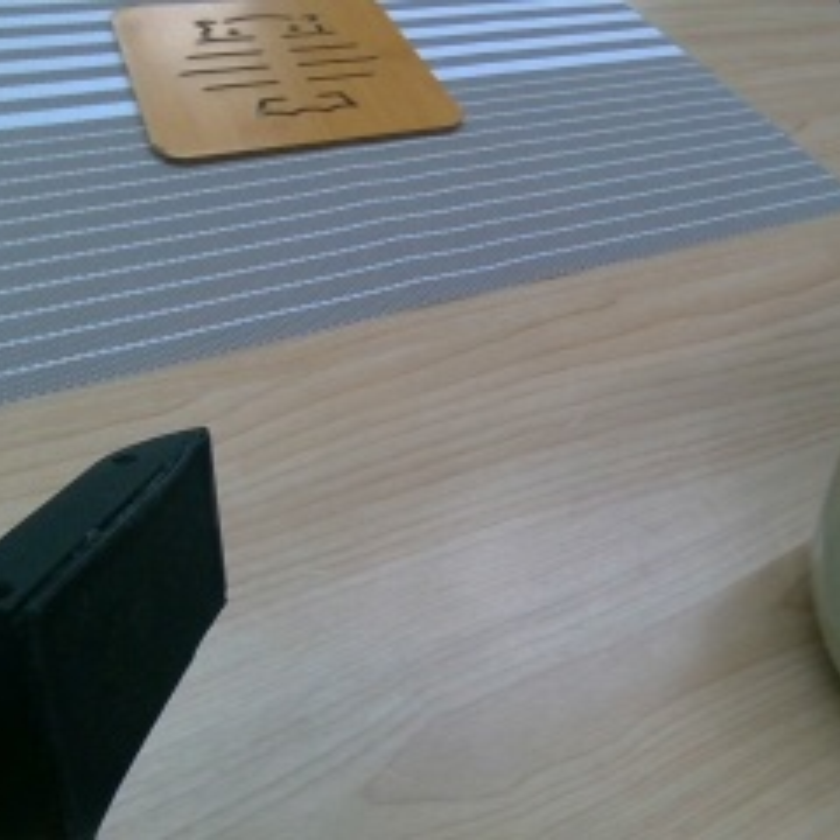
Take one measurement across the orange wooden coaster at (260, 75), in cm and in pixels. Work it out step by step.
Real size: about 13.5 cm
Opposite edges: (134, 86), (413, 54)
Size in the image = sqrt((413 - 134)^2 + (86 - 54)^2) = 281 px
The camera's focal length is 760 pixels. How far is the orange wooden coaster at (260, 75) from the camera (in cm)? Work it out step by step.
Distance from the camera = focal length * real size / size in the image = 760 * 13.5 / 281 = 36.5 cm
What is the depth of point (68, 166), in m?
0.302
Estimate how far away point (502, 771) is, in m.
0.184
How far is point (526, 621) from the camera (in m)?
0.209
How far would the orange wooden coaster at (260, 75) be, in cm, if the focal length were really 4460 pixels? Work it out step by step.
Distance from the camera = focal length * real size / size in the image = 4460 * 13.5 / 281 = 214.3 cm
